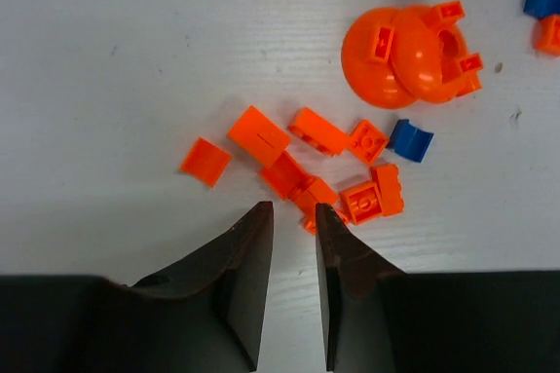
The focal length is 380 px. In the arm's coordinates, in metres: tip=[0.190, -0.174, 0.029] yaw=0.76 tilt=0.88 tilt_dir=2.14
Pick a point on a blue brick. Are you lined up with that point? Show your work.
Blue brick: at (410, 141)
Spot straight below the gripper: (293, 206)
Offset right in the picture ≈ 0.057 m
Offset up in the picture ≈ 0.028 m
Picture right, in the arm's axes = (cos(yaw), sin(yaw)) = (cos(0.76), sin(0.76)) = (0.725, 0.689)
Picture up, in the arm's axes = (-sin(yaw), cos(yaw)) = (-0.689, 0.725)
Move = offset right × picture right + offset up × picture up = 0.057 × (0.725, 0.689) + 0.028 × (-0.689, 0.725) = (0.022, 0.060) m
Goal = tip + move = (0.190, -0.174) + (0.022, 0.060) = (0.212, -0.114) m
Distance to move = √(0.022² + 0.060²) = 0.064 m
Lined up (within 0.02 m)? 0.064 ≥ 0.02, so no
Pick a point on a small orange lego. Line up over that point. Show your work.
Small orange lego: at (206, 163)
Spot straight below the gripper: (293, 206)
Offset right in the picture ≈ -0.036 m
Offset up in the picture ≈ 0.019 m
Picture right, in the arm's axes = (cos(yaw), sin(yaw)) = (cos(0.76), sin(0.76)) = (0.725, 0.689)
Picture up, in the arm's axes = (-sin(yaw), cos(yaw)) = (-0.689, 0.725)
Move = offset right × picture right + offset up × picture up = -0.036 × (0.725, 0.689) + 0.019 × (-0.689, 0.725) = (-0.039, -0.011) m
Goal = tip + move = (0.190, -0.174) + (-0.039, -0.011) = (0.151, -0.185) m
Distance to move = √((-0.039)² + (-0.011)²) = 0.041 m
Lined up before the move (within 0.02 m)? 0.041 ≥ 0.02, so no
